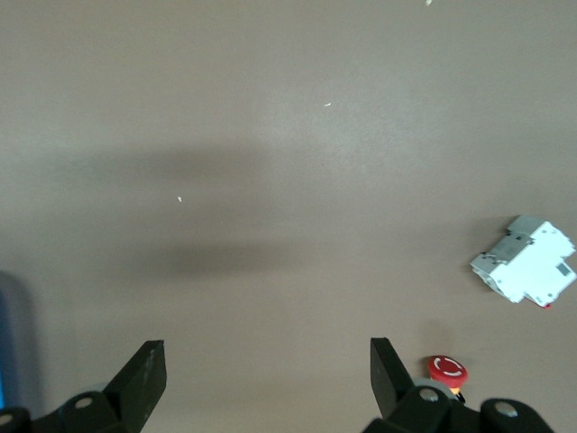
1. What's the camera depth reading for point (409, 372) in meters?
The distance between the camera and point (409, 372) comes out to 0.385 m.
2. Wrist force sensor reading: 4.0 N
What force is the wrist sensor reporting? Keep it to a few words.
4.0 N
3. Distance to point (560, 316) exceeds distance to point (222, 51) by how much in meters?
From the viewpoint, point (560, 316) is farther than point (222, 51) by approximately 0.065 m.
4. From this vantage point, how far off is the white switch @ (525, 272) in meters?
Relative to the camera, the white switch @ (525, 272) sits at a depth of 0.329 m.
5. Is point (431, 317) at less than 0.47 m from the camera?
yes
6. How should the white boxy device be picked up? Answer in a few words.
Grip it gently by its flat sides.
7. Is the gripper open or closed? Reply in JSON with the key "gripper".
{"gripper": "open"}
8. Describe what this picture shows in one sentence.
A robot's black gripper fingers reach in over a plain beige-grey surface, with a red push button and a white boxy device on the right and part of something blue at the left edge.
